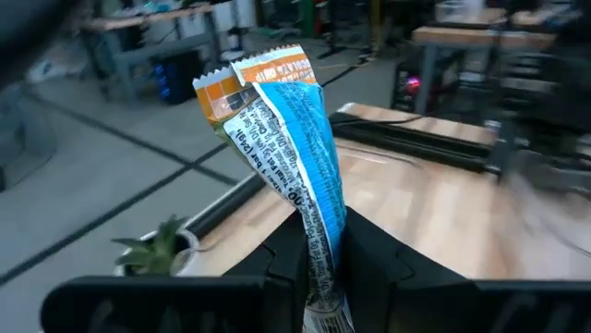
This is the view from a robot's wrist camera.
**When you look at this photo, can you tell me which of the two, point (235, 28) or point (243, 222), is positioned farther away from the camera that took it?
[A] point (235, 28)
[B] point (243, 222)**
A

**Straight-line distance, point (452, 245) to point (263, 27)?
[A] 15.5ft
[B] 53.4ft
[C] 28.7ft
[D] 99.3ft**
A

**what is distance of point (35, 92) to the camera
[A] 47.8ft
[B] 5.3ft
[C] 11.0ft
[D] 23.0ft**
C

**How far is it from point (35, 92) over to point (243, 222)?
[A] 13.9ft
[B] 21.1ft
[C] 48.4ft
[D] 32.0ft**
A

